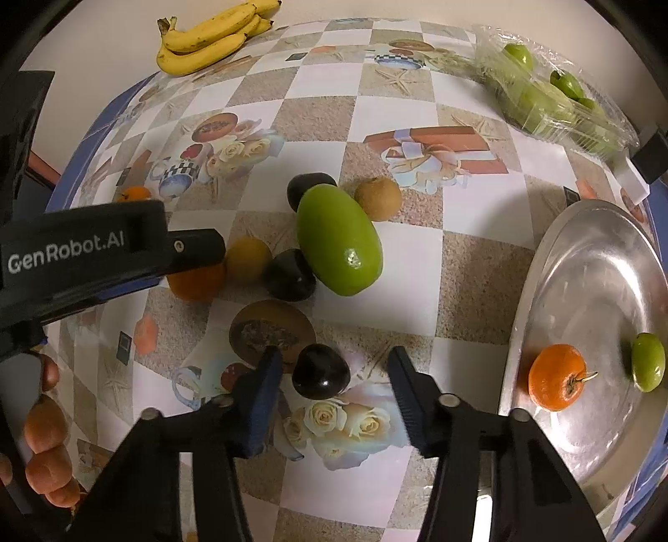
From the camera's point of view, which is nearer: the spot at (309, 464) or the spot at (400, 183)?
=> The spot at (309, 464).
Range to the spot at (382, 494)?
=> 10.9 cm.
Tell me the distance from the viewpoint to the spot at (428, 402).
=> 7.6 cm.
